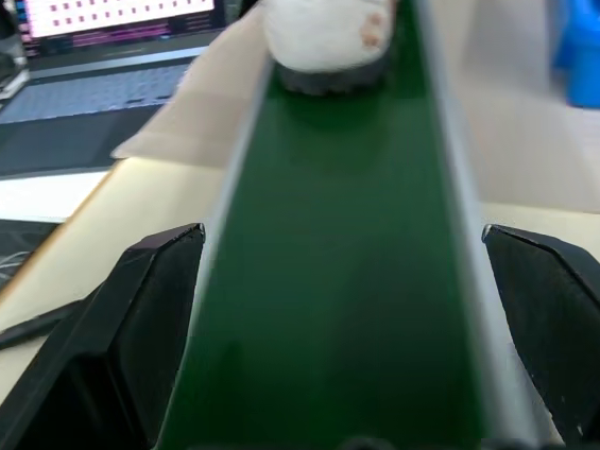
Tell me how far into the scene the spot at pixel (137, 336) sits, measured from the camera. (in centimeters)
6.6
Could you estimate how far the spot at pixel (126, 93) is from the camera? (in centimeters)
50.4
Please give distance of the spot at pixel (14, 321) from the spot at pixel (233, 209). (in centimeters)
14.1
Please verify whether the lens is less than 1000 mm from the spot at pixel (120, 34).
yep
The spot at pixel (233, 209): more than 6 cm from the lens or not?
yep
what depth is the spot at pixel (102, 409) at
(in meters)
0.063
